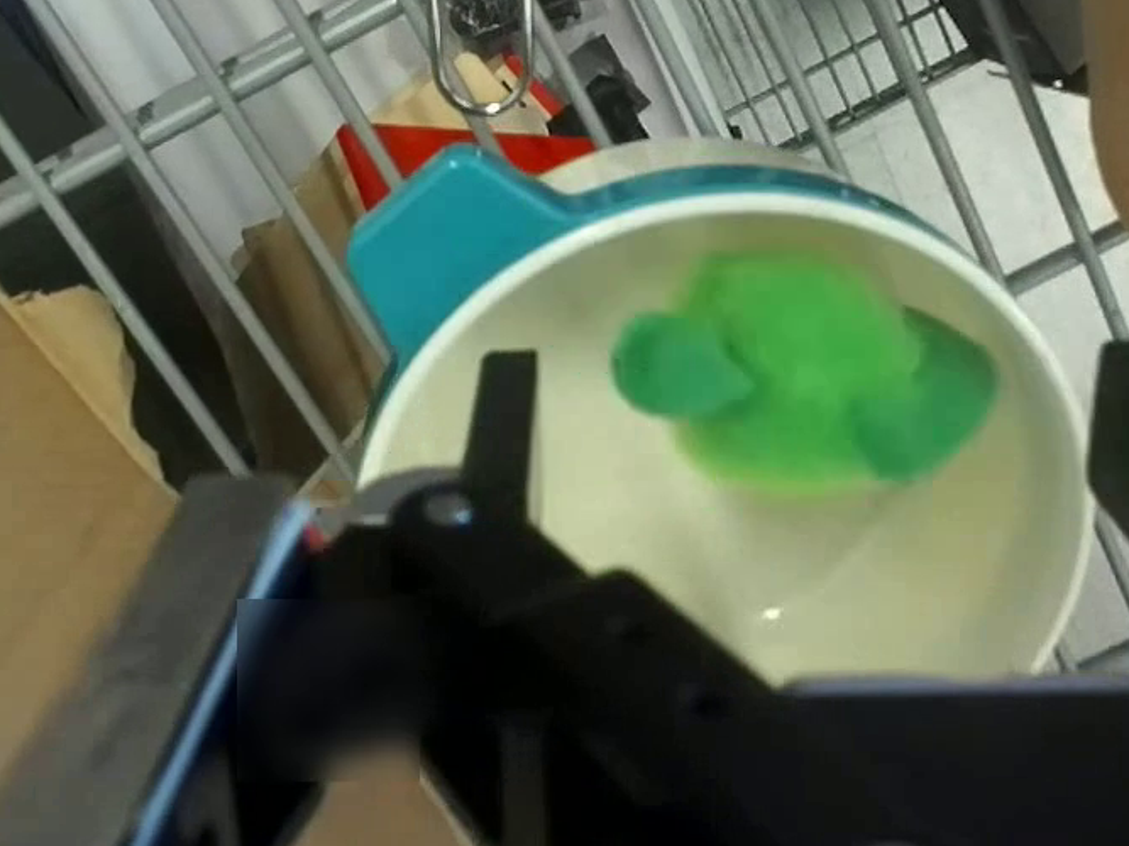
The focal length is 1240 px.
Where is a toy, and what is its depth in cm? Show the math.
Pixel: (804, 354)
Edge pixels: (673, 302), (937, 468)
Apparent span = √((937 - 673)² + (468 - 302)²) = 312 px
Actual span ≈ 5.4 cm
Distance from the camera = focal length · actual span / apparent span = 1240 · 5.4 / 312 = 21.5 cm
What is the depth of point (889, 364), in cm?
21.2
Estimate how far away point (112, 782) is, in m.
0.086
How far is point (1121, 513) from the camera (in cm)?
16.7
